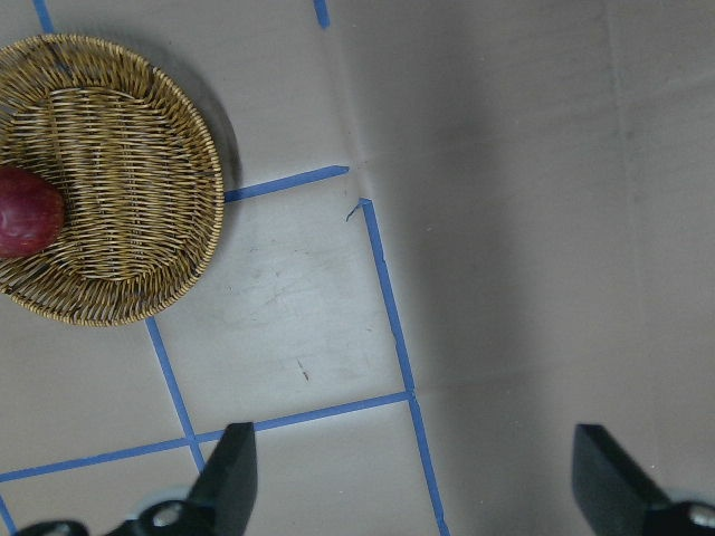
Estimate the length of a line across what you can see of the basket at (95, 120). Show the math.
Actual span ≈ 24.4 cm
Opposite edges: (111, 44), (111, 325)
Span in the image = 325 - 44 = 281 px
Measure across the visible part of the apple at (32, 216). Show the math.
Actual span ≈ 7.0 cm
Opposite edges: (32, 173), (32, 254)
Span in the image = 254 - 173 = 81 px
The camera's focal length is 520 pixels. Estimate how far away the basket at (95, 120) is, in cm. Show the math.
Depth = focal length * actual span / span in the image = 520 * 24.4 / 281 = 45.2 cm
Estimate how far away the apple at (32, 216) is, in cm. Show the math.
Depth = focal length * actual span / span in the image = 520 * 7.0 / 81 = 44.9 cm
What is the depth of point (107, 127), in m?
0.46
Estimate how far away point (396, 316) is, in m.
0.51
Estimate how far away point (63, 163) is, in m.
0.47
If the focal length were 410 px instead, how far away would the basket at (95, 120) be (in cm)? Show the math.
Depth = focal length * actual span / span in the image = 410 * 24.4 / 281 = 35.6 cm
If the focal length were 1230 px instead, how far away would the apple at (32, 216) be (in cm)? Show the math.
Depth = focal length * actual span / span in the image = 1230 * 7.0 / 81 = 106.3 cm
